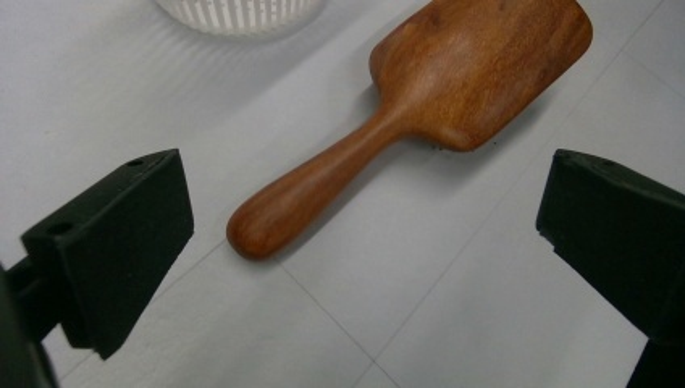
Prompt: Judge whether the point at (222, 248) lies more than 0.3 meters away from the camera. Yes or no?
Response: no

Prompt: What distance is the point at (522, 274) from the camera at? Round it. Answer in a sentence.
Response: The z-distance from the camera to the point at (522, 274) is 0.20 meters.

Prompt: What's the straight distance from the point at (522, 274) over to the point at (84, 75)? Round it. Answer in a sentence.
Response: From the point at (522, 274) to the point at (84, 75) it is 0.27 meters.

